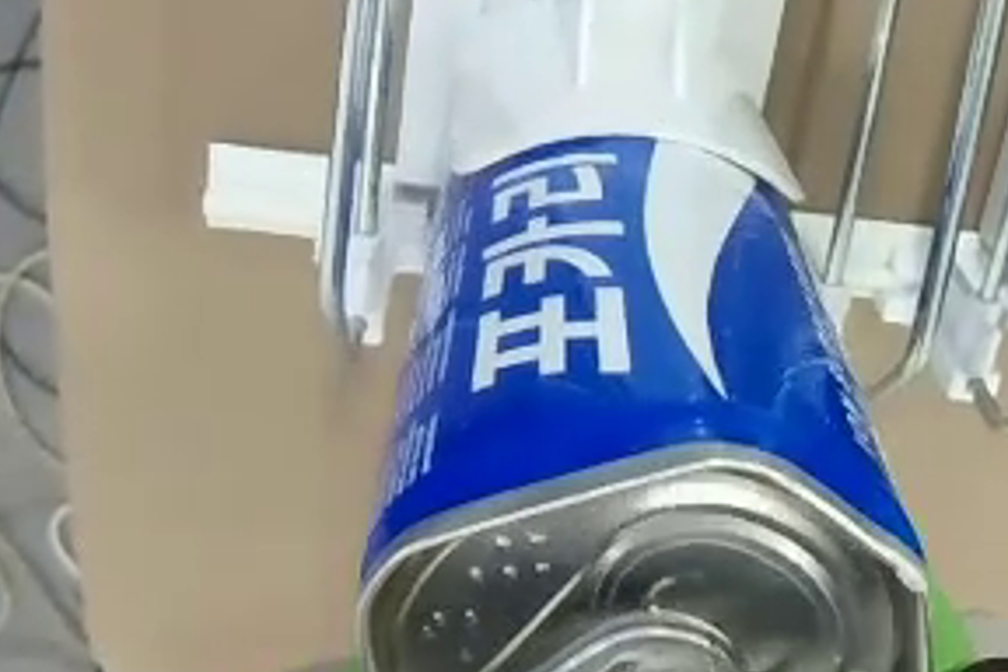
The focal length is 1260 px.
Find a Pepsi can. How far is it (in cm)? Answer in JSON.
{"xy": [642, 600], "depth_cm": 10.5}
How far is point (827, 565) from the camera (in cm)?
10.4
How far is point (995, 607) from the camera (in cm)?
29.5
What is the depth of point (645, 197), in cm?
14.5
